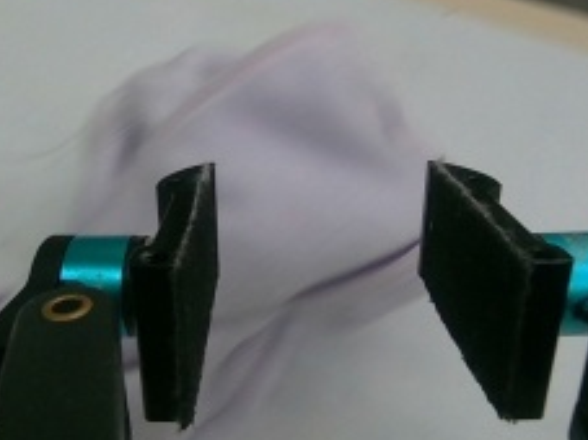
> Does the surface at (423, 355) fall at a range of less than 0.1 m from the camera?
No
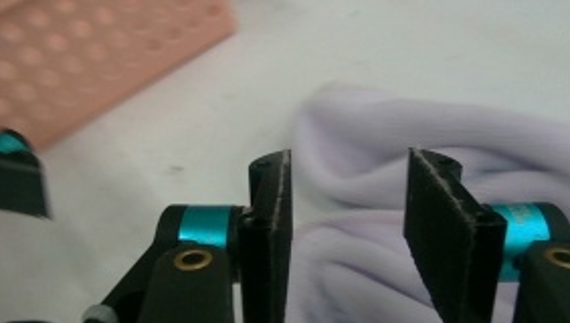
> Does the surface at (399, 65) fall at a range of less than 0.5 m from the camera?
Yes
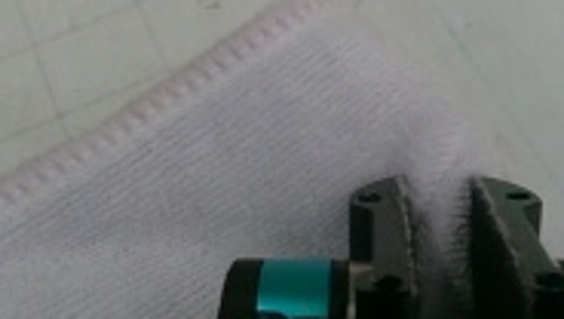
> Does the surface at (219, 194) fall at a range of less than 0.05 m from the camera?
No
